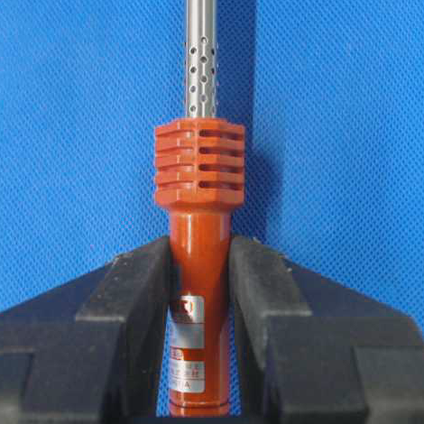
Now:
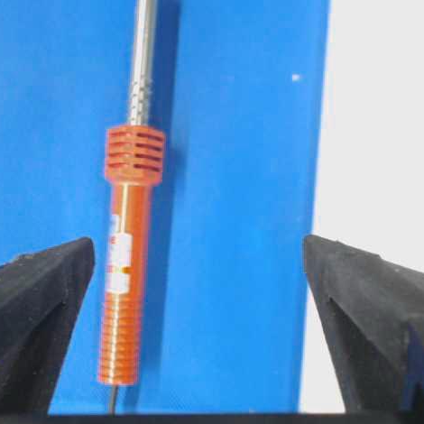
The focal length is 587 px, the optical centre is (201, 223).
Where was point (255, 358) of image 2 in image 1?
out of view
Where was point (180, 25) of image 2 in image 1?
out of view
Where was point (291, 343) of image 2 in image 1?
out of view
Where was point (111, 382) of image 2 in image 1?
out of view
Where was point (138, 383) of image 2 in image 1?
out of view
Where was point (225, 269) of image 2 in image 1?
hidden
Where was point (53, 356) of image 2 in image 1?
on the gripper
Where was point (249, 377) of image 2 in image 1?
out of view
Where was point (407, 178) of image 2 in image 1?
out of view
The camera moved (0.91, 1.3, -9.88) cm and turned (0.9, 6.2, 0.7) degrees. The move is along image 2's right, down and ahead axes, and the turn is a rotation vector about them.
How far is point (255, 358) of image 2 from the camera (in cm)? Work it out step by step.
Match in image 1: out of view, so can't triangulate
Estimated depth ≈ 26.3 cm
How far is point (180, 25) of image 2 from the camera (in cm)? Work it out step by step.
Match in image 1: out of view, so can't triangulate
Estimated depth ≈ 27.3 cm
